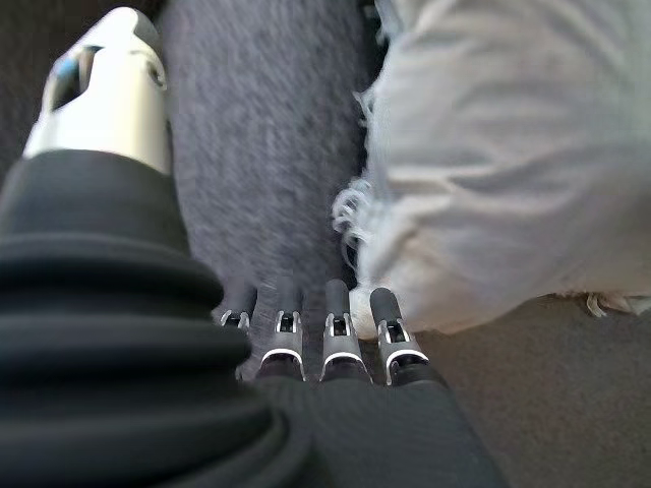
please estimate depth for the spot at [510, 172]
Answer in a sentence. Along the camera's viewing axis, the spot at [510, 172] is 6.5 inches out.
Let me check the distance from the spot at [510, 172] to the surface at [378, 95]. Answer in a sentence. Measured point to point, the spot at [510, 172] and the surface at [378, 95] are 3.5 inches apart.
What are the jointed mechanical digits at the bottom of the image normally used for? They are normally used for grasping and manipulating objects.
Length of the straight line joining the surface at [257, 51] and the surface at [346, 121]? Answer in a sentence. The surface at [257, 51] and the surface at [346, 121] sit about 3.1 inches from each other.
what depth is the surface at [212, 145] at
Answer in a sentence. The depth of the surface at [212, 145] is 9.5 inches.
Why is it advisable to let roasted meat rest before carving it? Resting helps the meat retain its juices when it is carved.
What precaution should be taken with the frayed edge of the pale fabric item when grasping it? Avoid snagging the loose threads.
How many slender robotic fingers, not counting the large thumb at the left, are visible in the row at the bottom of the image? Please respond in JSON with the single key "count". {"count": 4}
